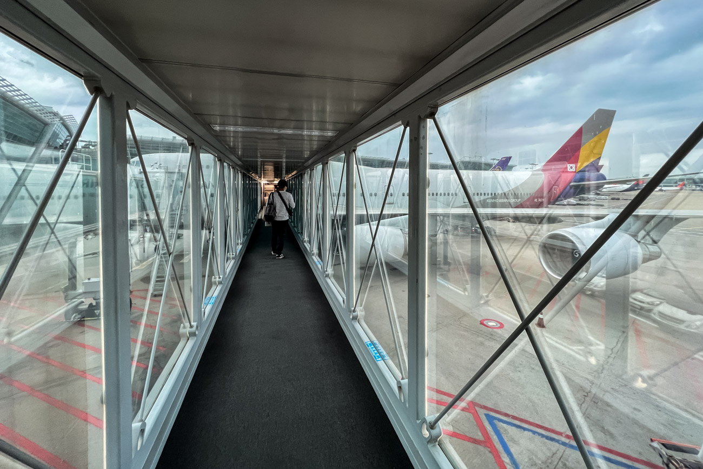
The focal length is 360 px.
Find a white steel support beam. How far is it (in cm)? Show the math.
Position in the image: (416, 265)
Edge pixels: (416, 420), (418, 114)
Apparent span = sqrt((418 - 416)**2 + (420 - 114)**2) = 306 px
Physical span ~ 197.6 cm
Depth = focal length * physical span / apparent span = 360 * 197.6 / 306 = 232.5 cm
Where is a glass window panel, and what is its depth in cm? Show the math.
Position in the image: (153, 257)
Edge pixels: (143, 417), (159, 124)
Apparent span = sqrt((159 - 143)**2 + (417 - 124)**2) = 293 px
Physical span ~ 219.2 cm
Depth = focal length * physical span / apparent span = 360 * 219.2 / 293 = 269.3 cm
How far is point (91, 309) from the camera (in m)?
1.796
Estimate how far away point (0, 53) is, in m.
1.296
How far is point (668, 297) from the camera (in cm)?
114.0
